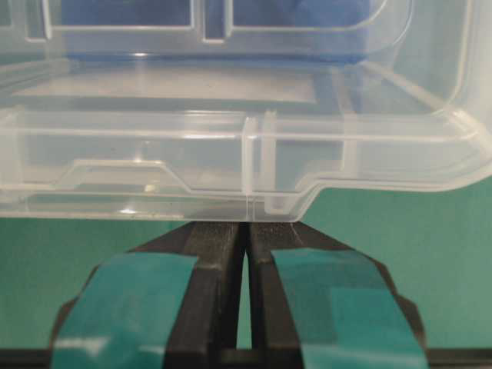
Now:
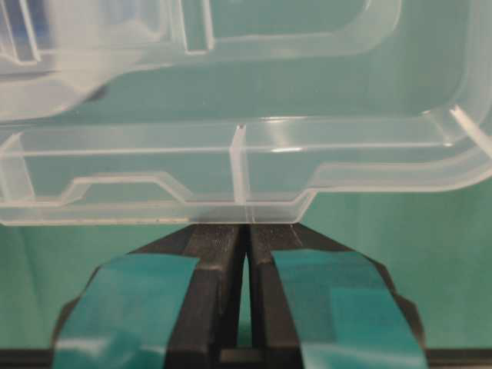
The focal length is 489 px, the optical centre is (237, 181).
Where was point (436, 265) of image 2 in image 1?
out of view
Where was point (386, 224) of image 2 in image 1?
out of view
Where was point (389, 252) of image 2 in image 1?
out of view
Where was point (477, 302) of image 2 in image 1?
out of view
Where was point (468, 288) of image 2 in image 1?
out of view
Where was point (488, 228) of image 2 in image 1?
out of view
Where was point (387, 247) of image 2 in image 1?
out of view
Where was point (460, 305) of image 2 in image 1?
out of view
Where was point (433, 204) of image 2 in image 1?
out of view
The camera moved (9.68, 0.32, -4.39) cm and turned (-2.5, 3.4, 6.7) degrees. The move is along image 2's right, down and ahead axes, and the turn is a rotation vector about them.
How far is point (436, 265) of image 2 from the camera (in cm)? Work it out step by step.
Match in image 1: out of view, so can't triangulate
Depth ≈ 36.3 cm
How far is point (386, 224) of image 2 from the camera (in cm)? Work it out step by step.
Match in image 1: out of view, so can't triangulate
Depth ≈ 35.5 cm
